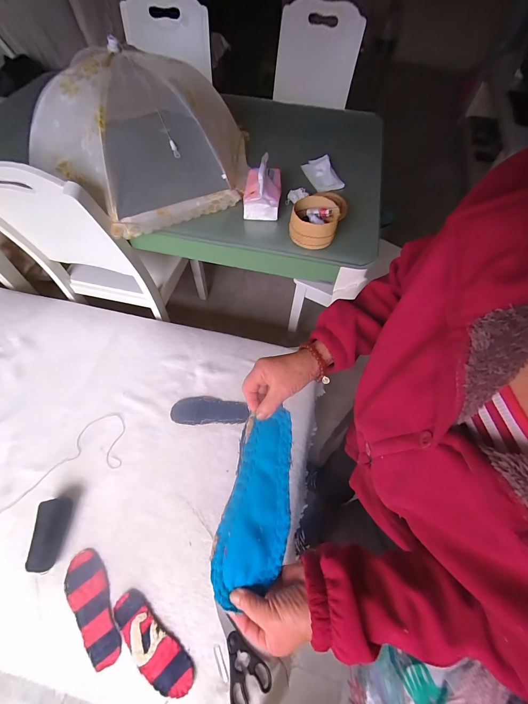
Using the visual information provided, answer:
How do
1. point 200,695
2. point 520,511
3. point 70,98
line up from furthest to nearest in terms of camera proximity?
point 70,98 > point 200,695 > point 520,511

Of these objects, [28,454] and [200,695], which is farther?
[28,454]

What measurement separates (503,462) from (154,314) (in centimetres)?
111.8

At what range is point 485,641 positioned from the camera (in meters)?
0.267

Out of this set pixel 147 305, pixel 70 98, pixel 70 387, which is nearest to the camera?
pixel 70 98

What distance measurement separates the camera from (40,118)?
29.56 inches

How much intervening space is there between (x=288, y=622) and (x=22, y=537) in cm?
71.9

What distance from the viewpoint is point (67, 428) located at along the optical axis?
853mm

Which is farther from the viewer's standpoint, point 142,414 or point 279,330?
point 279,330

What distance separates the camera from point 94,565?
2.254ft

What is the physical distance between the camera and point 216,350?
1.000 metres

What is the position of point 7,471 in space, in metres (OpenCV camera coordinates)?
(-0.674, 0.313, 0.786)

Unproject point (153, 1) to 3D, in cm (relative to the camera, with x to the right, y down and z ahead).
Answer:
(-50.5, -159.9, 136.4)

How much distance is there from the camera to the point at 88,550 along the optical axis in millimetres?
702

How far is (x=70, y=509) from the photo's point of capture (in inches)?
29.08

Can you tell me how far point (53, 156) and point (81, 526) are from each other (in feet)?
3.149

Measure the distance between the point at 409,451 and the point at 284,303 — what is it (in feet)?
4.479

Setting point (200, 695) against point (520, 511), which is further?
point (200, 695)

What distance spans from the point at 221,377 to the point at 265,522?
602mm

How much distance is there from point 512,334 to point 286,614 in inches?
12.97

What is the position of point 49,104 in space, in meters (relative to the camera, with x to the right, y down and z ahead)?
(-0.533, -0.615, 0.743)

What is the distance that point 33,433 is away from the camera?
2.772ft

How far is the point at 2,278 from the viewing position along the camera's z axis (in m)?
1.160
